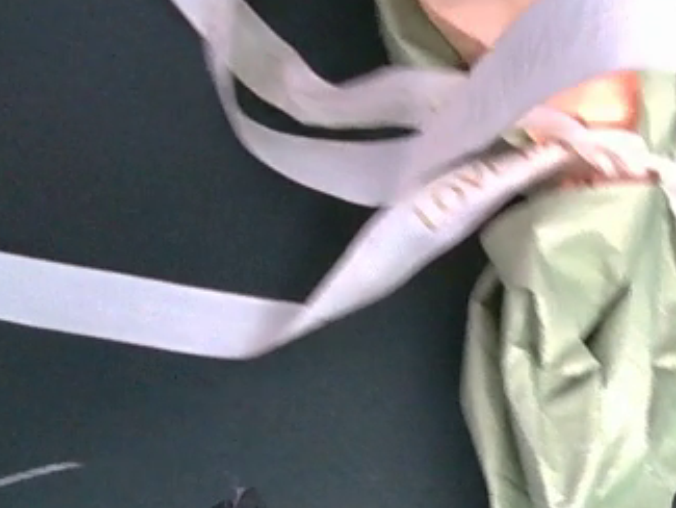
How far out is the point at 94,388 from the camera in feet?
0.97

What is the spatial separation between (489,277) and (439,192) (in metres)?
0.03

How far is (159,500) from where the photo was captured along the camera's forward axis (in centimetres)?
28.7

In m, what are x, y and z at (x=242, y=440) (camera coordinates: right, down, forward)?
(-0.032, 0.065, 0.290)

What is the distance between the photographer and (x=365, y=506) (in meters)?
0.28

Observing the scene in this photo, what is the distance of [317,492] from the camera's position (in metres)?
0.28

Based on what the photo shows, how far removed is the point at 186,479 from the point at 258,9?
0.588 ft

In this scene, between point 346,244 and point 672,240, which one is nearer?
point 672,240

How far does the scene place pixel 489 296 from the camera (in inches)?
10.07

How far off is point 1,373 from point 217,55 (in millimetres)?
139

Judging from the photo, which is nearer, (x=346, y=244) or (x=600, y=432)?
(x=600, y=432)

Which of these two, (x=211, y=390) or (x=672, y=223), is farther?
(x=211, y=390)

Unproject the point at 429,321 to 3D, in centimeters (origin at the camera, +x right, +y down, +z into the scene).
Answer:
(3.4, 2.5, 29.6)

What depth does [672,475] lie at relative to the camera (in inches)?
10.24

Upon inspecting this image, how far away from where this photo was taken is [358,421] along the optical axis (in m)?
0.29

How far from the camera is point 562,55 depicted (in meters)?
0.15

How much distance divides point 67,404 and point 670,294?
0.695 feet

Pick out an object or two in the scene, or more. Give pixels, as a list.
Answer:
- white ribbon [494, 98]
